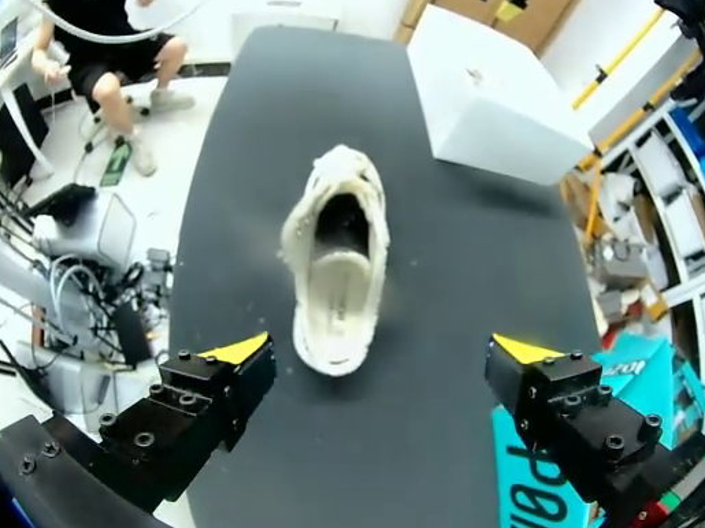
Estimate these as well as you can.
depth check: the surface at x=163, y=344 vs the surface at x=367, y=434, which is farther
Answer:
It's the surface at x=163, y=344.
Depth to the surface at x=492, y=84, please. Give it in inches.
Answer:
It's about 24.2 inches away.
Range to the surface at x=561, y=25, in inches?
Answer:
The camera is 31.8 inches from the surface at x=561, y=25.
The surface at x=273, y=453 or the surface at x=575, y=40: which one is nearer the camera?
Answer:
The surface at x=273, y=453 is nearer the lens.
What's the z-distance of the surface at x=593, y=62 from the camera, in inches?
Answer:
38.2 inches or so.
Determine the distance from the surface at x=367, y=434 to the surface at x=492, y=84. Give it in inches.
Answer:
Best guess: 33.0 inches.
